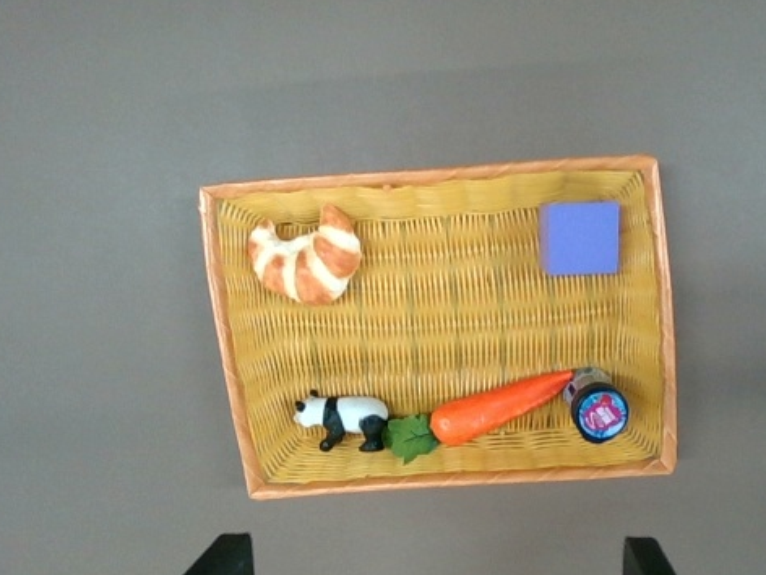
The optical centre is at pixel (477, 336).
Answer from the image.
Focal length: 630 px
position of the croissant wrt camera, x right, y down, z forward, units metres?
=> (-0.150, -0.060, 0.554)
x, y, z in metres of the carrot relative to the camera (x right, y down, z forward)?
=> (-0.007, 0.076, 0.589)
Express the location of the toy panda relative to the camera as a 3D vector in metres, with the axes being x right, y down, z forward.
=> (-0.129, 0.074, 0.592)
